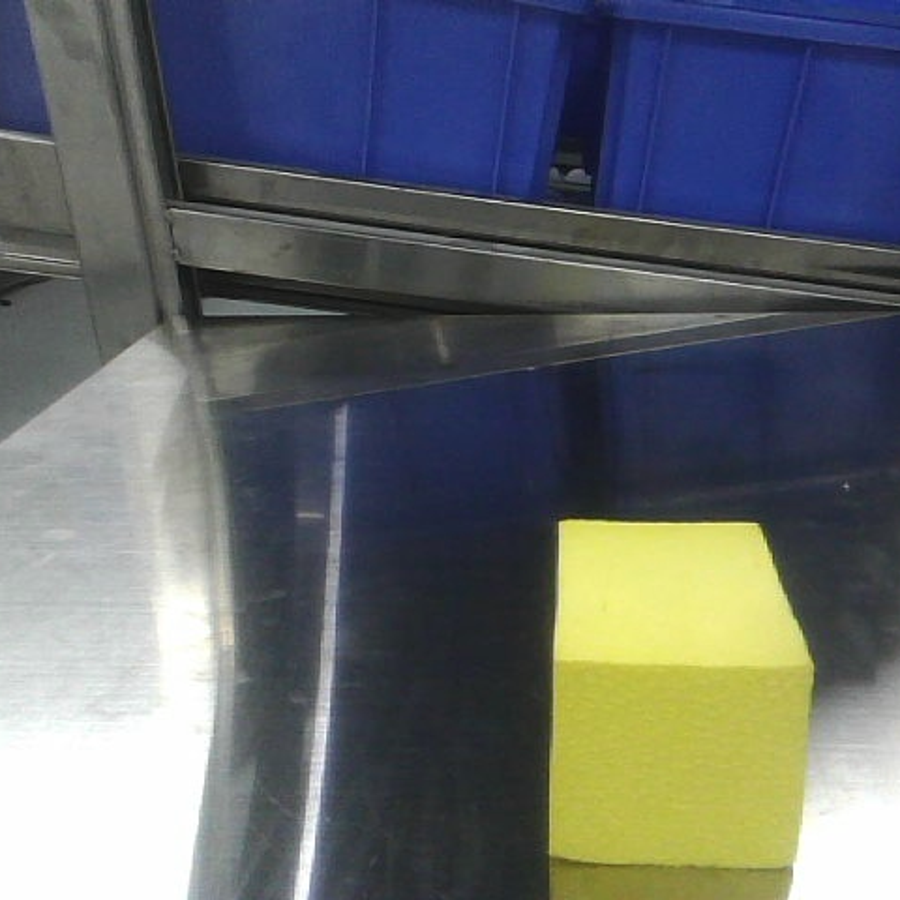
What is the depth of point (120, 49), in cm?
60.4
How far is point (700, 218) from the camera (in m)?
0.712
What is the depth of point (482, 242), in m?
0.690
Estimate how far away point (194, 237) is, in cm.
65.3
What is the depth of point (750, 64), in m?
0.674
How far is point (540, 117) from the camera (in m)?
0.694
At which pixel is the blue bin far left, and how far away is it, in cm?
(4, 79), 70.8 cm
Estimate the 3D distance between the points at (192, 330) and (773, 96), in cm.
46.4
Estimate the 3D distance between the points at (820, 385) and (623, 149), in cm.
24.9
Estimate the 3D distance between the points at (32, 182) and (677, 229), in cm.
47.8
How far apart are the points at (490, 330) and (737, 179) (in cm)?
22.3
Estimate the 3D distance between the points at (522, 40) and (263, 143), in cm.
21.2
